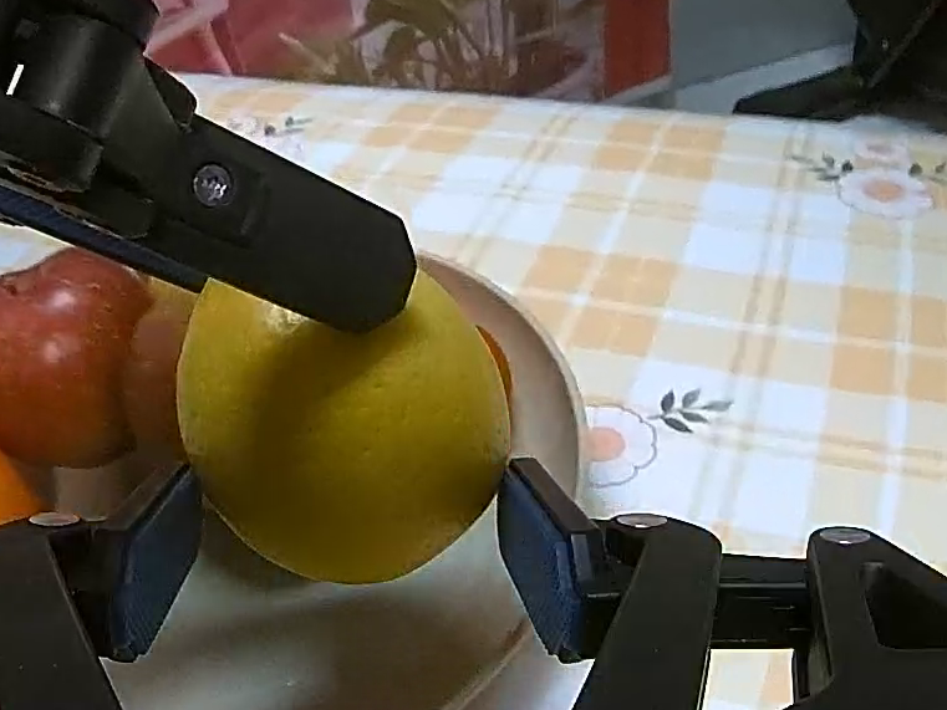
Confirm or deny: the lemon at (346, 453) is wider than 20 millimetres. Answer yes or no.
yes

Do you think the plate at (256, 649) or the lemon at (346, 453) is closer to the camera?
the lemon

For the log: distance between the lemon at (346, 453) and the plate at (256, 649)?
4.2 inches

